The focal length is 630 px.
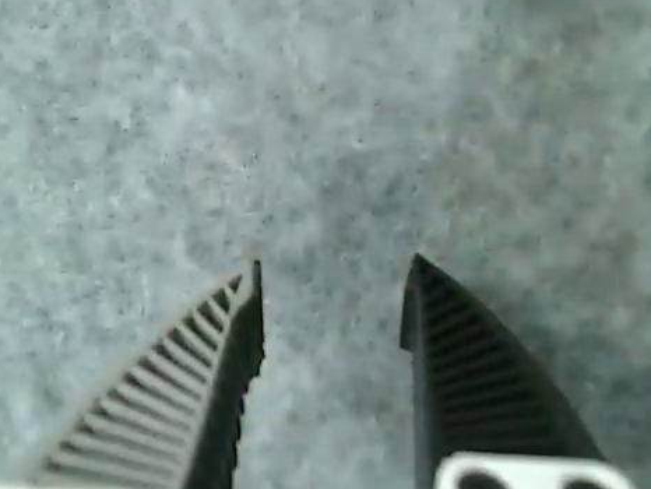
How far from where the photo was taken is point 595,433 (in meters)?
0.133

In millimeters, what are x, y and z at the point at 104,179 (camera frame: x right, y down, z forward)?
(-50, -15, 143)

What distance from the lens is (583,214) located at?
128 mm

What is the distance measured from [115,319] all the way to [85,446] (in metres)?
0.065

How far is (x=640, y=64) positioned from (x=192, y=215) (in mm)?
98

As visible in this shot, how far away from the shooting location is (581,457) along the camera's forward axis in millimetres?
86

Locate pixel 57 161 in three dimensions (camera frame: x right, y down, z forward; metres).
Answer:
(-0.061, -0.019, 0.144)

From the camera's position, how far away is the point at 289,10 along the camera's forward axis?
0.432 ft

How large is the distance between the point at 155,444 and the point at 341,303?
0.061m

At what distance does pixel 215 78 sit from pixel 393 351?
0.231ft

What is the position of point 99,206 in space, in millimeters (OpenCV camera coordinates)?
(-51, -9, 144)

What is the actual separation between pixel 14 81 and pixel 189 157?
0.144 ft

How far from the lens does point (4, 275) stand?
149mm

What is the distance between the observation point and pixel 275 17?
0.434 ft

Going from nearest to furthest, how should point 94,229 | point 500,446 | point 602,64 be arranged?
point 500,446 < point 602,64 < point 94,229

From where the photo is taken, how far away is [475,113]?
0.423ft

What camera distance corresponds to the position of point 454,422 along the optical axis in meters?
0.092

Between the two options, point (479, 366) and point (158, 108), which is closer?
point (479, 366)

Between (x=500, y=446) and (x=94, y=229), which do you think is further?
(x=94, y=229)

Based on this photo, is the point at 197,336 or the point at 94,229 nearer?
the point at 197,336

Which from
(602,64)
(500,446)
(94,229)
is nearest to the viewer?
(500,446)

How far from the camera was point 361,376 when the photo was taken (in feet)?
0.453

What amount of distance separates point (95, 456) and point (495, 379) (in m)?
0.059
